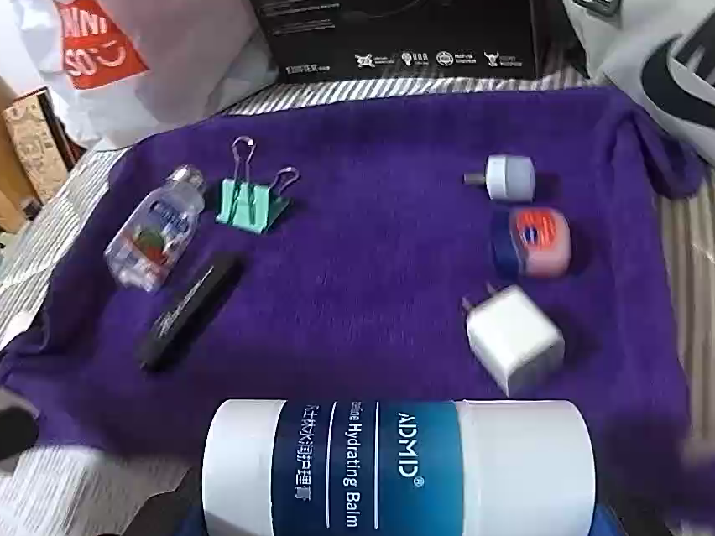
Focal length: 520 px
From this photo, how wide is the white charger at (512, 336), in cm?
3.0 centimetres, roughly.

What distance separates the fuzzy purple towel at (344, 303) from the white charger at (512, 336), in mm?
It comes to 91 millimetres.

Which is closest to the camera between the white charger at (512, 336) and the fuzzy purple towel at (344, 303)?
Closer: the white charger

